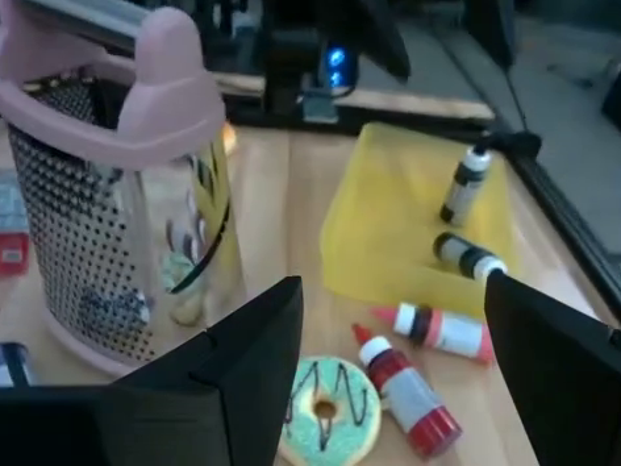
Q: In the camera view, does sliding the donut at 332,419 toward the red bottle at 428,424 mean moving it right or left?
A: right
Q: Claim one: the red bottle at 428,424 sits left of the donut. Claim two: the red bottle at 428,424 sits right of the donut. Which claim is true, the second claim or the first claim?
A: the second claim
